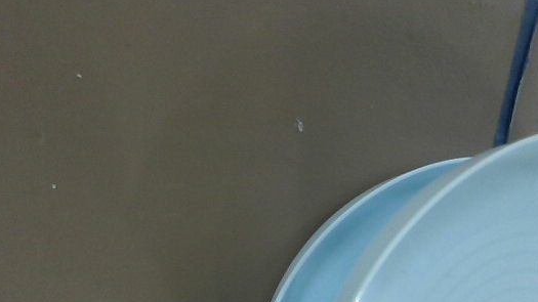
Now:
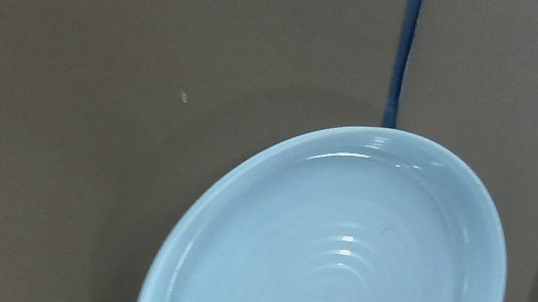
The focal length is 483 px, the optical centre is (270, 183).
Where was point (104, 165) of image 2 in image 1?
[219, 197]
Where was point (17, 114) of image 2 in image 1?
[139, 145]
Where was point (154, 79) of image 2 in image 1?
[271, 108]
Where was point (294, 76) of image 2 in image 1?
[408, 103]
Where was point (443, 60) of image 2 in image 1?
out of view
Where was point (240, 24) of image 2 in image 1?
[357, 51]
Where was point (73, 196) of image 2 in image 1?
[188, 229]
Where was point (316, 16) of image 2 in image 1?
[431, 42]
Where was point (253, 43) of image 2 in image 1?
[369, 70]
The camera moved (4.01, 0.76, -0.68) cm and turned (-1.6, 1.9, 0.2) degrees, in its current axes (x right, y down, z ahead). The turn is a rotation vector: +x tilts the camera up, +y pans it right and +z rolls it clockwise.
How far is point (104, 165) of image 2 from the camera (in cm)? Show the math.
Match in image 1: (219, 197)
Lens distortion: small
Corrected for the turn = (219, 197) rotated by (1.6, -1.9, -0.2) degrees = (203, 184)
Disparity in x = 203 - 104 = 99 px
Pixels from centre = 203 - 270 = -67 px
Depth = (focal length * move right - pixels from centre * move ahead) / disparity = (483 * 4.01 - (-67) * (-0.68)) / 99 = (1936.83 - 45.56) / 99 = 1891.27 / 99 = 19.1 cm
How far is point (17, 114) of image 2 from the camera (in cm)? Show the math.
Match in image 1: (139, 145)
Lens distortion: small
Corrected for the turn = (139, 145) rotated by (1.6, -1.9, -0.2) degrees = (121, 131)
Disparity in x = 121 - 17 = 104 px
Pixels from centre = 121 - 270 = -149 px
Depth = (focal length * move right - pixels from centre * move ahead) / disparity = (483 * 4.01 - (-149) * (-0.68)) / 104 = (1936.83 - 101.32) / 104 = 1835.51 / 104 = 17.6 cm
